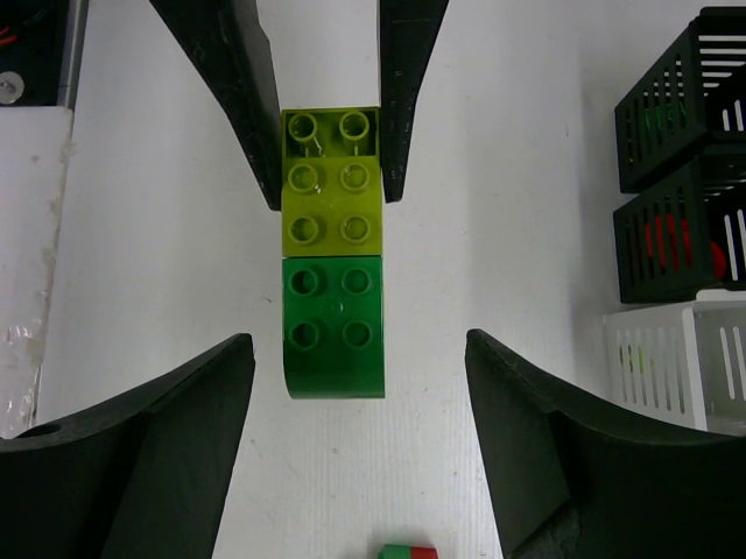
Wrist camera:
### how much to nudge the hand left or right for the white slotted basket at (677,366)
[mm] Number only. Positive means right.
179

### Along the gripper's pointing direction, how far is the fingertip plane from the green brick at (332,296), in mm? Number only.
7

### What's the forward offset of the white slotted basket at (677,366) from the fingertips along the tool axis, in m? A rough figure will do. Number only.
0.05

